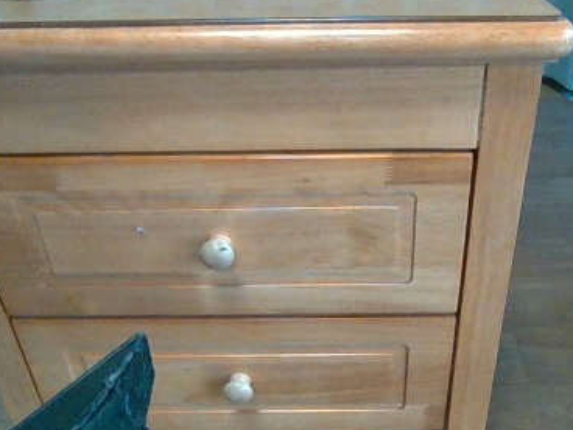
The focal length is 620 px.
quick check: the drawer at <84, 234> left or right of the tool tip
Left
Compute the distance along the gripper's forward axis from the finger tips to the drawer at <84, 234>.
0.320 metres
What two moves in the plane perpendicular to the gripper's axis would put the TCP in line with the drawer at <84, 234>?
0.206 metres left and 0.181 metres down
